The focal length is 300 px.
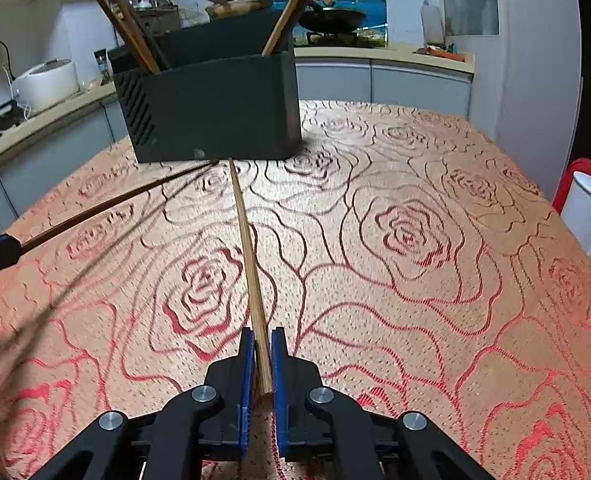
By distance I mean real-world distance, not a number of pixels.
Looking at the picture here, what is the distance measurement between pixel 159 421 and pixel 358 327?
0.105m

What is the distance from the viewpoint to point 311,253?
0.615ft

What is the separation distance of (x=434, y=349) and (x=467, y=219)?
5.18 inches

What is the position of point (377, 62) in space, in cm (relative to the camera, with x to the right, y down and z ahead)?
(30.9, -64.2, 91.1)

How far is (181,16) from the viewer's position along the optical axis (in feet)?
4.304

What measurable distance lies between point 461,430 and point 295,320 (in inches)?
3.87

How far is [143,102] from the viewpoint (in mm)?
290

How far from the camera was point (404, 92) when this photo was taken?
95.2cm

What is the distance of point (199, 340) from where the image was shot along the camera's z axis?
0.137m

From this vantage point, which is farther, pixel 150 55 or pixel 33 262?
pixel 150 55

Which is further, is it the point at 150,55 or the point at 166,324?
the point at 150,55

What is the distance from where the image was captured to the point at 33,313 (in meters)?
0.147

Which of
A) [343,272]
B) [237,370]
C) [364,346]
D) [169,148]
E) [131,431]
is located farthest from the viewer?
[169,148]

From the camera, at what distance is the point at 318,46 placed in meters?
0.954

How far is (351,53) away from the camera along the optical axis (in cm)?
91.5

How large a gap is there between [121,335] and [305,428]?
123 millimetres

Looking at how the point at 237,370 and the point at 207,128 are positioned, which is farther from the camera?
the point at 207,128

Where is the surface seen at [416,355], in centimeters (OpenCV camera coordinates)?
(5.9, 5.3, 12.6)

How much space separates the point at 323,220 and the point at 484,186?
0.187 meters

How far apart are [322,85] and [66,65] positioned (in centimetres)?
102.2

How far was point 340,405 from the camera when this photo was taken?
7.2 centimetres

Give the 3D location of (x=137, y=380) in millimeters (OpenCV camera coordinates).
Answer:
(-75, 67, 117)

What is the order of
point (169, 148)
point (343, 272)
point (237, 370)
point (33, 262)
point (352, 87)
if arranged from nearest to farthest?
point (237, 370) < point (343, 272) < point (33, 262) < point (169, 148) < point (352, 87)
